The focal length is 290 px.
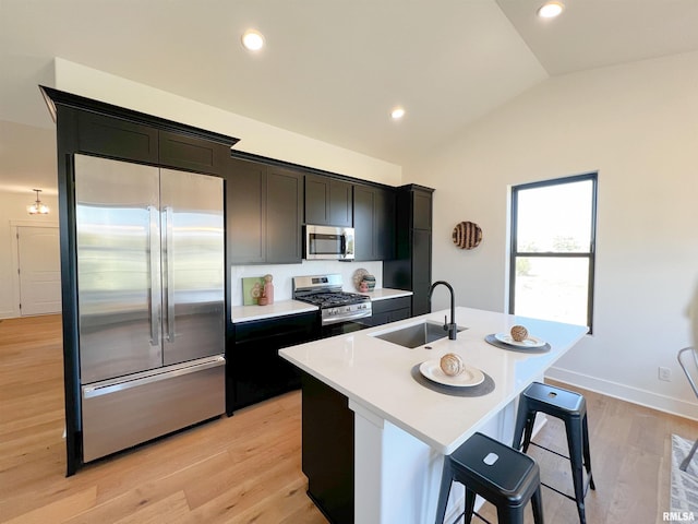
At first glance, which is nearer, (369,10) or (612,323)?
(369,10)

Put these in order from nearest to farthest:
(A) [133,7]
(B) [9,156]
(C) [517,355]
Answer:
(C) [517,355] < (A) [133,7] < (B) [9,156]

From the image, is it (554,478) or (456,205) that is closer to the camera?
(554,478)

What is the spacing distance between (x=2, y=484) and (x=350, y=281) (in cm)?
337

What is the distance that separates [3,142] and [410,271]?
522cm

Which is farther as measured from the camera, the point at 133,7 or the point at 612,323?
the point at 612,323

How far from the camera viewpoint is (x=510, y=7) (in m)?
2.29

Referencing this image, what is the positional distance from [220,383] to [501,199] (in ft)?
12.3

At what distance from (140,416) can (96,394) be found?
0.33 metres

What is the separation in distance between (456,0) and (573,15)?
98 cm

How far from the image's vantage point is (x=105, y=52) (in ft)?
6.73

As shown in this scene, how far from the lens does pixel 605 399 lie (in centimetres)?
286

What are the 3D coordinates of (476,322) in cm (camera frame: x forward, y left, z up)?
(224, -99, -47)

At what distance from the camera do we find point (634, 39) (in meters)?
2.45

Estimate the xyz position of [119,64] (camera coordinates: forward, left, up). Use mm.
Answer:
(2164, 1730, 1484)

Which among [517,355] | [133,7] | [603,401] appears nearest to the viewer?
[517,355]

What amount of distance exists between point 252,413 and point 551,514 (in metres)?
2.23

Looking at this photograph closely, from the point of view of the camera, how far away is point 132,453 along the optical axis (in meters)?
2.07

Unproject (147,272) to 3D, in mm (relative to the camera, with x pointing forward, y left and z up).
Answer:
(2045, 1433, -74)

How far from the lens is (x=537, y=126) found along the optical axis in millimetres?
3348

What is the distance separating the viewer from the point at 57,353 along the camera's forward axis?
4016 millimetres

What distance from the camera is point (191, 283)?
2.24m

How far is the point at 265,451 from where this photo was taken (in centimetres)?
209
